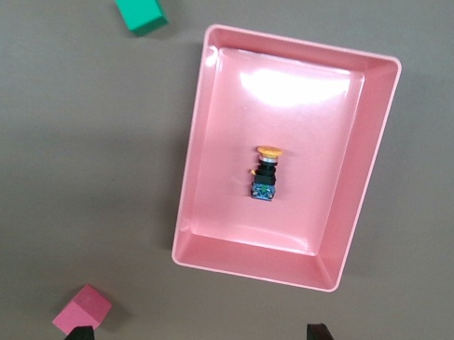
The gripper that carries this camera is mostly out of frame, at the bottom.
Question: Straight-line distance, gripper fingertips to the tray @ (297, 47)? Roughly is fine.
Answer: 16 inches.

